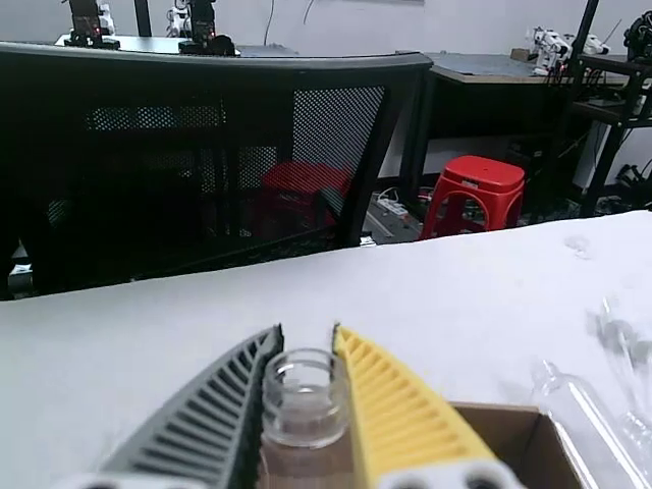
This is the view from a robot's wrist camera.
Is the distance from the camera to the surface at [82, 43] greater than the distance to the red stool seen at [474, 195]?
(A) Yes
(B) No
B
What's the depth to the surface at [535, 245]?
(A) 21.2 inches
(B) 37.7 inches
A
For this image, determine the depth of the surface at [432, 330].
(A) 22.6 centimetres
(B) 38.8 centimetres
B
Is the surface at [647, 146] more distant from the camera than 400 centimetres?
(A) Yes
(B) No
B
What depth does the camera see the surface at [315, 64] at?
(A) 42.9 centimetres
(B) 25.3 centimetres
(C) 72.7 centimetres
A
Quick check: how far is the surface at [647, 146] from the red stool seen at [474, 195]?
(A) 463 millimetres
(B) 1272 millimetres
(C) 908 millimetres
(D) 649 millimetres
B
